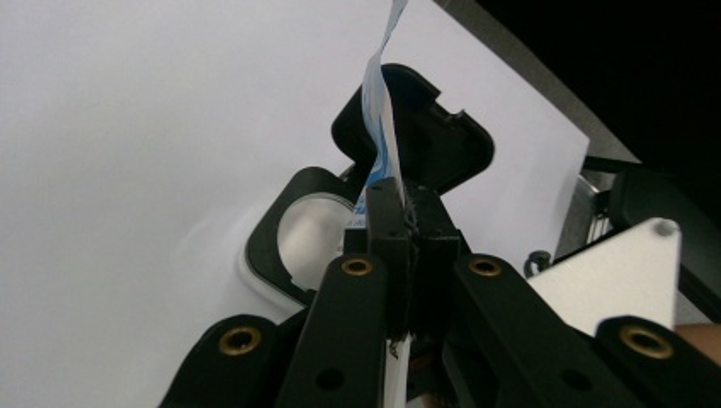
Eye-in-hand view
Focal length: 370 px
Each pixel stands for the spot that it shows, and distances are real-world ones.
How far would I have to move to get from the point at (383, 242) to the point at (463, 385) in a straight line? About 3.3 cm
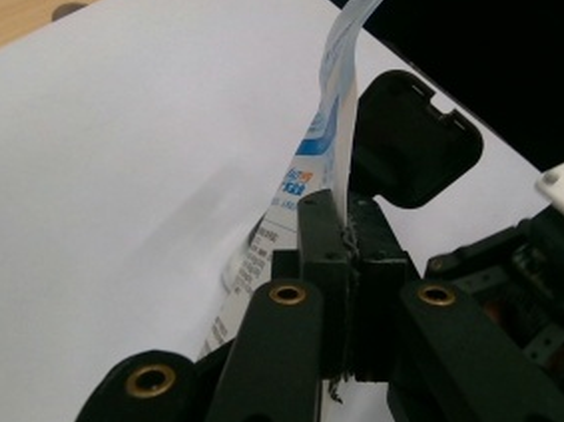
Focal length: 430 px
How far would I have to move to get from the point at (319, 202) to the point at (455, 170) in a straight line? About 15.4 cm
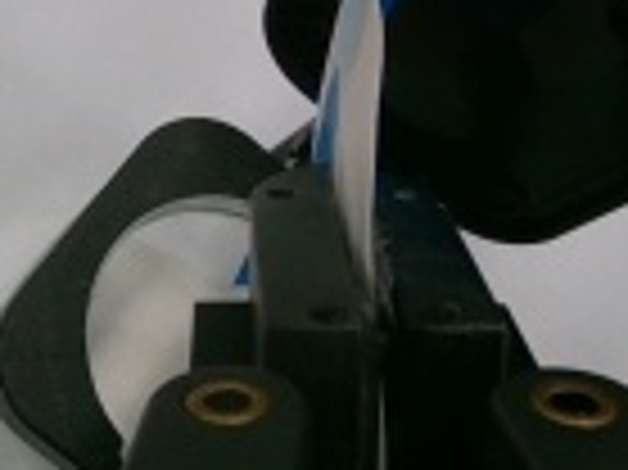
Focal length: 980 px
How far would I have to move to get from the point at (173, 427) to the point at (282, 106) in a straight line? About 23.8 cm
